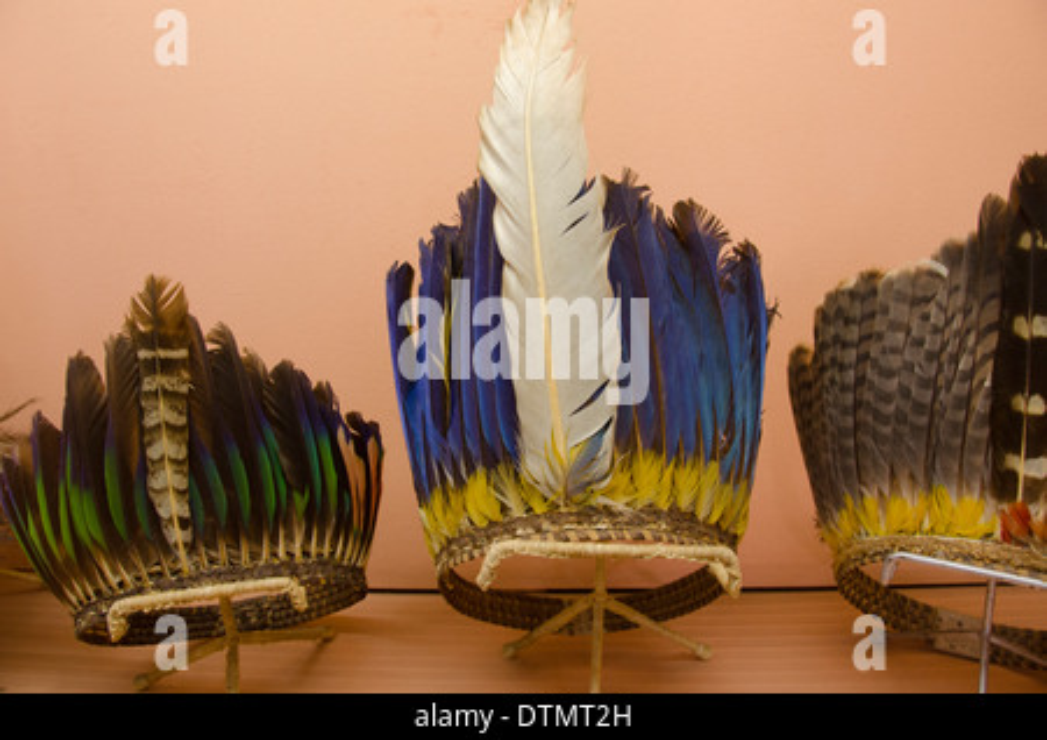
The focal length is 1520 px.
Q1. Give the depth of the feather quill near (x=166, y=403) relative to the camera.
1: 0.408 meters
2: 4.006 meters
3: 0.873 meters
4: 1.870 meters
A1. 3

Q2. Under 1.4 meters from the camera, the spot at (x=482, y=38)?
1: No
2: Yes
A2. 2

Q3. Compute the norm of the vector from the spot at (x=1003, y=406) to the feather quill near (x=166, y=403).
1: 1.337 meters
2: 0.489 meters
3: 0.808 meters
A3. 2

Q4. how far apart the spot at (x=717, y=296) and the spot at (x=478, y=480)
1: 0.470 meters
2: 0.109 meters
3: 0.178 meters
4: 0.289 meters
A4. 3

Q5. Let me know the depth of the spot at (x=1003, y=406).
1: 0.622 meters
2: 0.895 meters
A5. 2

Q6. At what distance from the camera does the spot at (x=717, y=296) appear?
1: 1.652 meters
2: 0.483 meters
3: 0.893 meters
4: 3.056 meters
A6. 3

